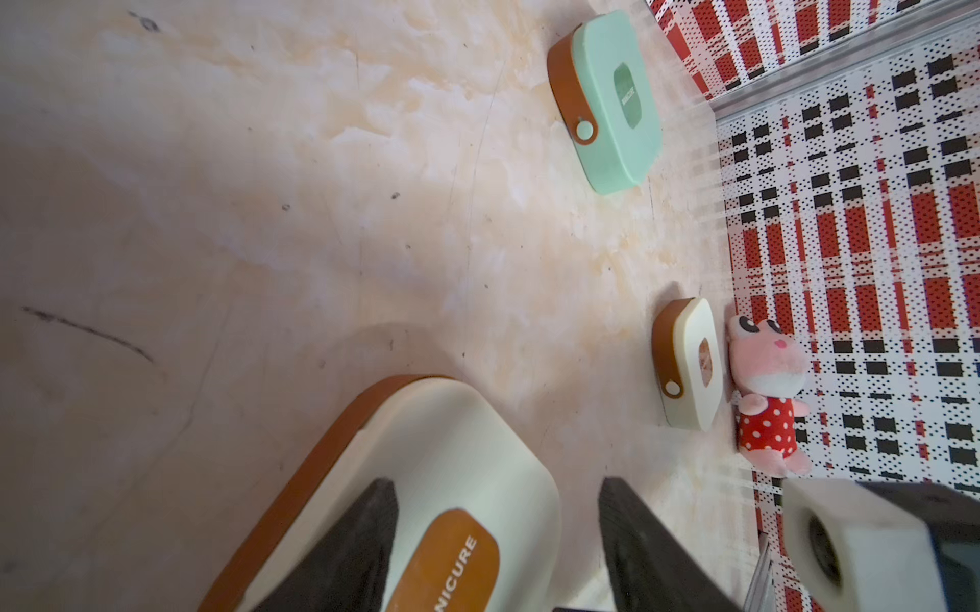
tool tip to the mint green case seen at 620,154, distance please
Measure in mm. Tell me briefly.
216 mm in a straight line.
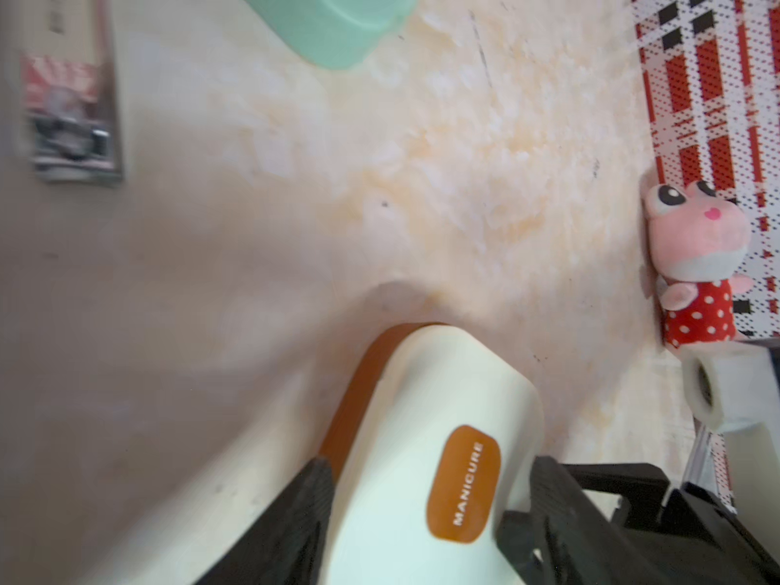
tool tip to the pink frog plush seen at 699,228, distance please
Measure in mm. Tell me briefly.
387 mm in a straight line.
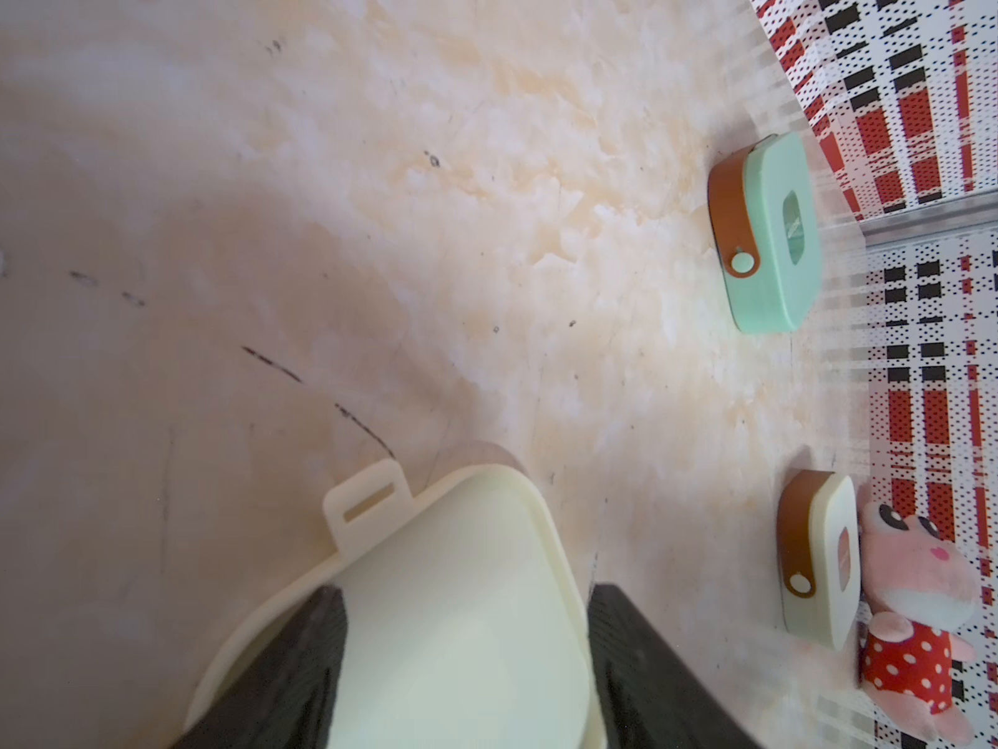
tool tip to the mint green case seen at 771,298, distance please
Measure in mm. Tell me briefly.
251 mm in a straight line.
